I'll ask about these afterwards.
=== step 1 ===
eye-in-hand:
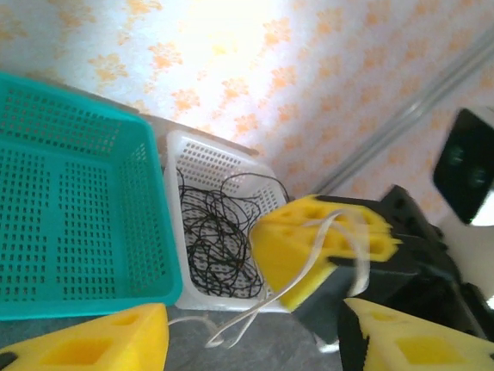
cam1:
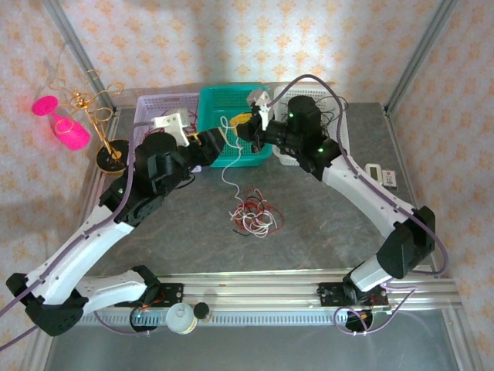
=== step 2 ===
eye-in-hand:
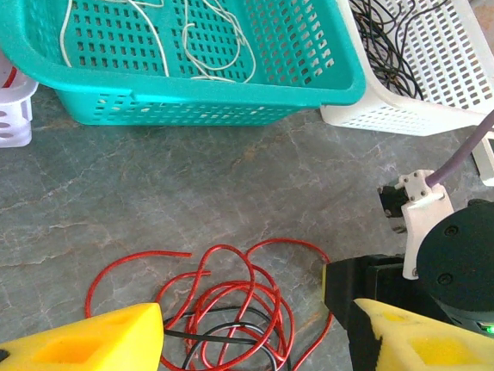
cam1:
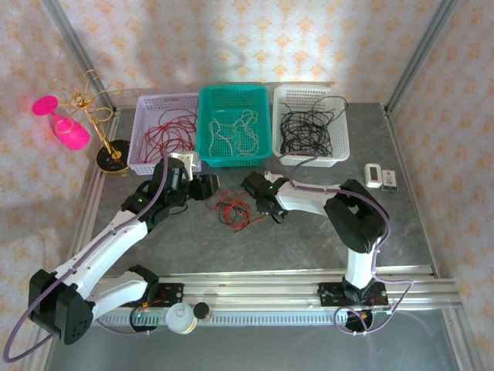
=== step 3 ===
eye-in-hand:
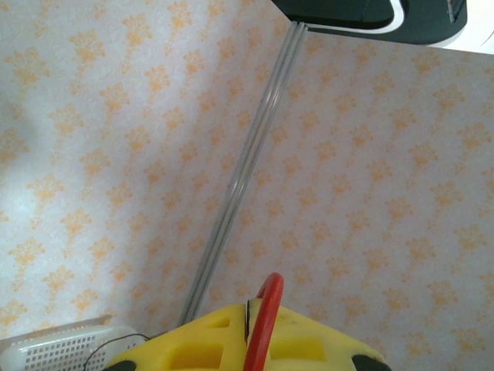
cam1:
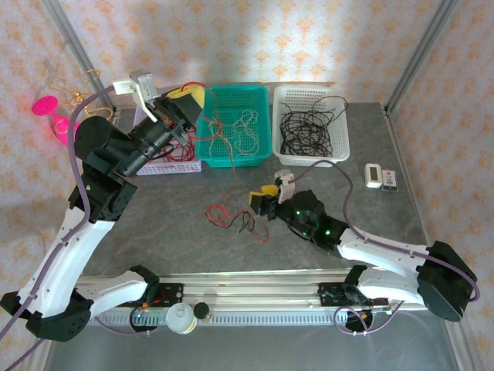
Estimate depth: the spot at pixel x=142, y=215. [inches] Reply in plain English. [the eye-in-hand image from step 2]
The camera is 10.7 inches from the spot at pixel x=142, y=215.
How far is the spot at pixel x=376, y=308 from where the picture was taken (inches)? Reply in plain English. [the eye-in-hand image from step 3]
29.0 inches from the camera.
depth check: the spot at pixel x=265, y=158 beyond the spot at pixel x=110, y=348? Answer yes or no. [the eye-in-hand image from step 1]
Yes.
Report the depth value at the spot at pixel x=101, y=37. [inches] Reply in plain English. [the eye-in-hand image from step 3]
Approximately 21.8 inches.
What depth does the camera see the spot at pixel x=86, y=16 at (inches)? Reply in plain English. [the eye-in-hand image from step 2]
The depth is 12.2 inches.
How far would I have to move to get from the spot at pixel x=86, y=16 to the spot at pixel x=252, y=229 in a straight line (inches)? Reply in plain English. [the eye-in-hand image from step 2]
About 9.7 inches apart.
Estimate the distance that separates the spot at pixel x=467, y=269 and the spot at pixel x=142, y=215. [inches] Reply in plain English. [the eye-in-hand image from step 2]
Straight line: 8.7 inches.
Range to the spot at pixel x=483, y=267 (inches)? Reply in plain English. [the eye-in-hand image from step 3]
Depth: 25.0 inches.
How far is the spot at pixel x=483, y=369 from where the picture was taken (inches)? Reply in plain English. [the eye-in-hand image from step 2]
The camera is 2.2 inches from the spot at pixel x=483, y=369.
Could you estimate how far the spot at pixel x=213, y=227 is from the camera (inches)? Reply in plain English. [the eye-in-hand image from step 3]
Approximately 38.1 inches.
